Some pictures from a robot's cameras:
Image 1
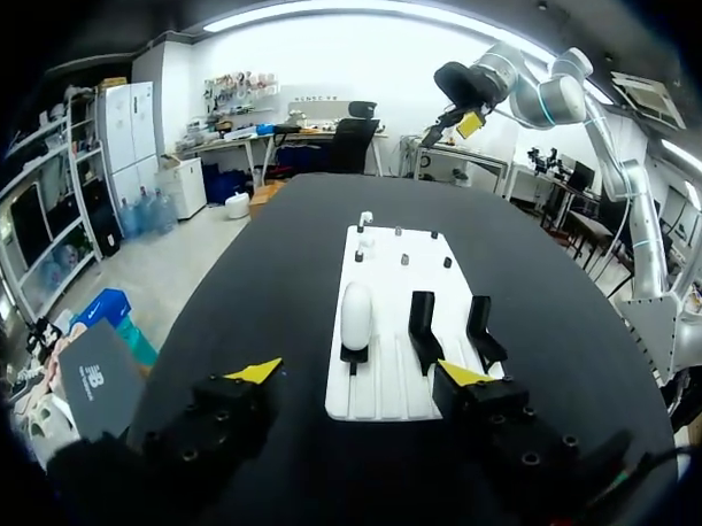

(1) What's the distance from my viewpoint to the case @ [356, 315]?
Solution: Around 0.17 m
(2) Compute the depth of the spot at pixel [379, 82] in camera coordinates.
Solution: Around 2.33 m
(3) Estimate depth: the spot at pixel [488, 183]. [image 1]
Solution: Around 2.52 m
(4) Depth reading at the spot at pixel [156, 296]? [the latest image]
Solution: Around 1.28 m
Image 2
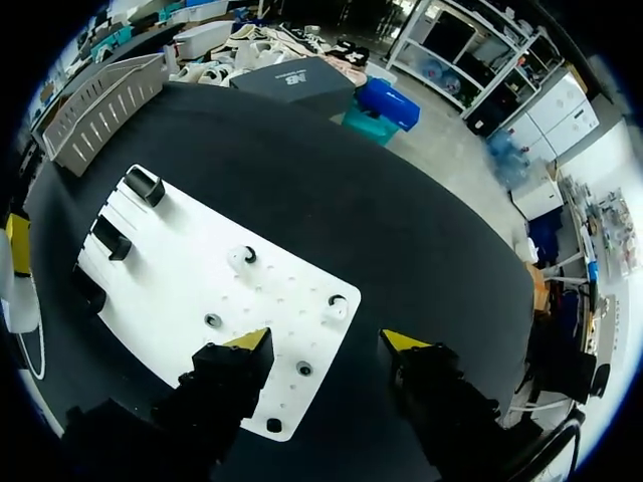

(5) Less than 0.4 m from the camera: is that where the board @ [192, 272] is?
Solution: Yep
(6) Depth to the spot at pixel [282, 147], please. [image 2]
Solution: Around 0.21 m
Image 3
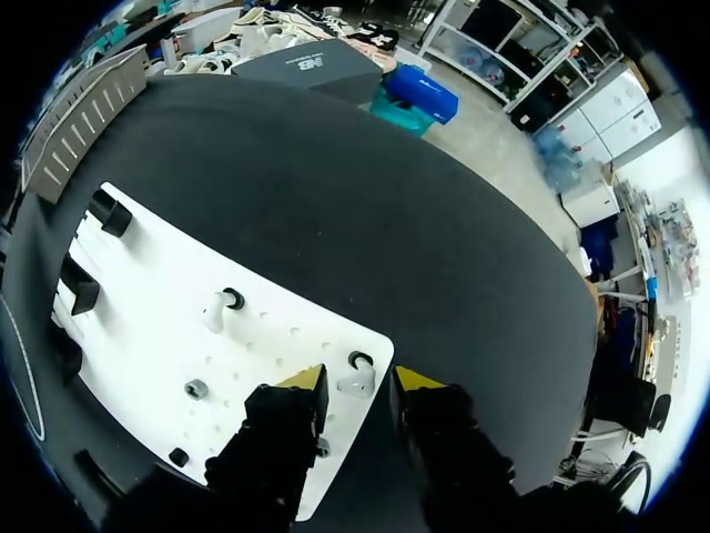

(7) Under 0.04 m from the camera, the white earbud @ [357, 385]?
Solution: Nope
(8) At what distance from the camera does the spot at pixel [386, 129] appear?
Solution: Around 0.19 m
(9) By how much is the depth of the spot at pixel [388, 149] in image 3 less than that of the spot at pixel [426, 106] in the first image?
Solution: 2.26 m
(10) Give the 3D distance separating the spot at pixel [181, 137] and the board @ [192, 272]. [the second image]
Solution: Around 0.18 m
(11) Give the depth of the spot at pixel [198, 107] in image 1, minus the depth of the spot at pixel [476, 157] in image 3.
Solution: 1.08 m
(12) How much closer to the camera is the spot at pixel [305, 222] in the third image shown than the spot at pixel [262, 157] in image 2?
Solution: 0.05 m
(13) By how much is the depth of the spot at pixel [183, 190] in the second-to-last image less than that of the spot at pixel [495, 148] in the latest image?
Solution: 1.30 m
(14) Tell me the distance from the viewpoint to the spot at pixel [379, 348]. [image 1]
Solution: Around 0.20 m
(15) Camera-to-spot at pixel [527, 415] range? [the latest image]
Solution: Around 0.17 m
